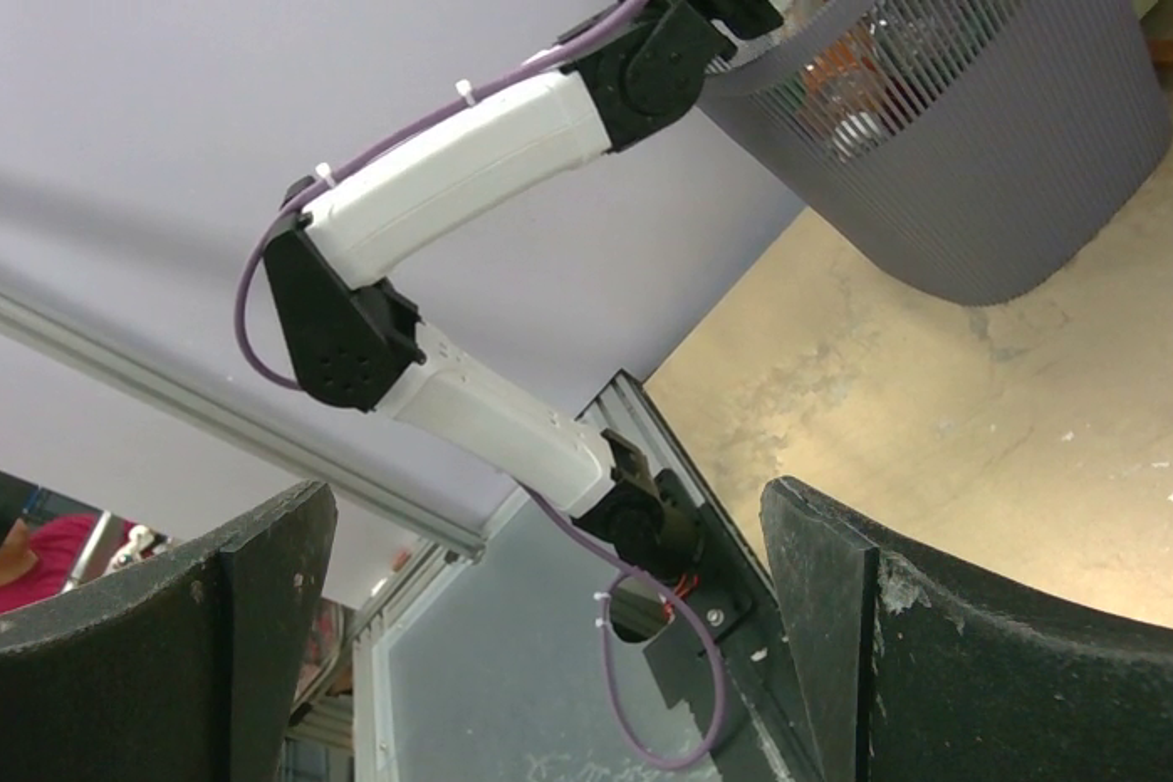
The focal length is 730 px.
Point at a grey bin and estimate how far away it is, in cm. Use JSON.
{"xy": [982, 141], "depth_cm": 45.5}
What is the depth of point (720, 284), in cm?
88.2
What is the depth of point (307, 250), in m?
0.412
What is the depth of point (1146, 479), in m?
0.431
